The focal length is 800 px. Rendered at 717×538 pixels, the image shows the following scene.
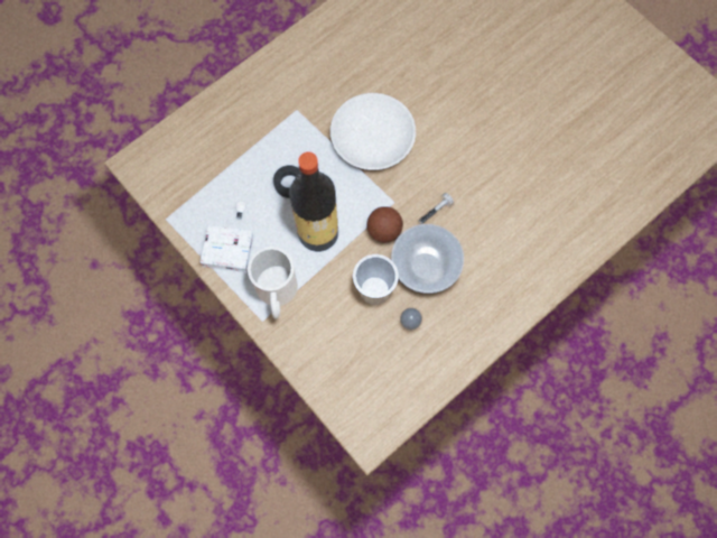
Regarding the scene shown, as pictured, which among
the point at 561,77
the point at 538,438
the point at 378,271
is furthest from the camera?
the point at 538,438

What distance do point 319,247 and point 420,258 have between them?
0.185 metres

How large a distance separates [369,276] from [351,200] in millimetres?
158

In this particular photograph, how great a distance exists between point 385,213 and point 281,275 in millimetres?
219

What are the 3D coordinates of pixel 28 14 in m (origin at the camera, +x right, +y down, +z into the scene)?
(-0.976, -0.754, 2.352)

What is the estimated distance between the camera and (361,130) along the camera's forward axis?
5.014 feet

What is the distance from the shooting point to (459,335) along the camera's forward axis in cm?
140.6

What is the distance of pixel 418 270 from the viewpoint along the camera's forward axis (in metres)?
1.440

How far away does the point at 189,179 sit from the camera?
1.503 m

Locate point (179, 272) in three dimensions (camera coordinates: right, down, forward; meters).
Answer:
(-0.471, 0.010, 2.097)

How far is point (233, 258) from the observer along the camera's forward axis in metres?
1.423

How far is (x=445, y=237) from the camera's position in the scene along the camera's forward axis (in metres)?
1.431

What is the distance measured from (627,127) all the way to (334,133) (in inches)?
22.32

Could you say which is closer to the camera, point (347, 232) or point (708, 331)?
point (347, 232)

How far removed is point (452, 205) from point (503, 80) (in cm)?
29.7

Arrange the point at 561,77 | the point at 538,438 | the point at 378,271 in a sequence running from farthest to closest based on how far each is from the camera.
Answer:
the point at 538,438 > the point at 561,77 > the point at 378,271

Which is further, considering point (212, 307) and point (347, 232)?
point (212, 307)

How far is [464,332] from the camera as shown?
1.408 meters

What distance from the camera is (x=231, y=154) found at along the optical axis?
1.520 m

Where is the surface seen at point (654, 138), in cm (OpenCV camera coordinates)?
(56.9, -25.0, 152.6)

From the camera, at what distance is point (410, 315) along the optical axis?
4.518 ft

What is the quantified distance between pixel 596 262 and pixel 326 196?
0.528 metres

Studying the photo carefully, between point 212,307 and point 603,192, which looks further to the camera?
point 212,307
